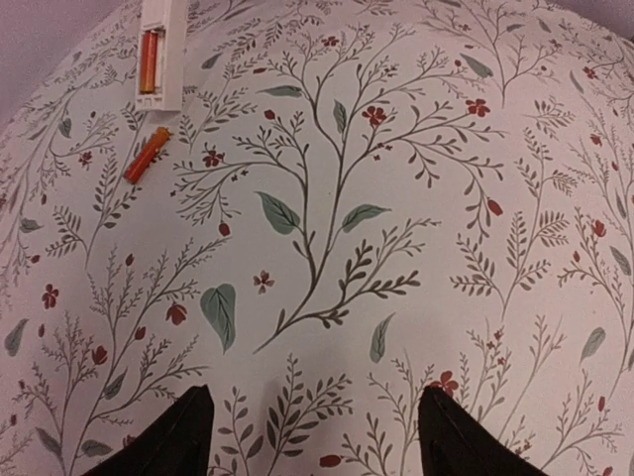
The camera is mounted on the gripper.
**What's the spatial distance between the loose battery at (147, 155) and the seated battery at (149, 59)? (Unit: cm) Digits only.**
6.7

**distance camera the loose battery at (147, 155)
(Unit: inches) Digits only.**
7.9

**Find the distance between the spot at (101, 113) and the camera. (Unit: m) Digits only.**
0.235

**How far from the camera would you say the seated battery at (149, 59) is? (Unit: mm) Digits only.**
191

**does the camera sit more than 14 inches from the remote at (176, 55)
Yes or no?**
No.

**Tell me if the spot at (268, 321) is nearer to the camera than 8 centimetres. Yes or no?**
No.

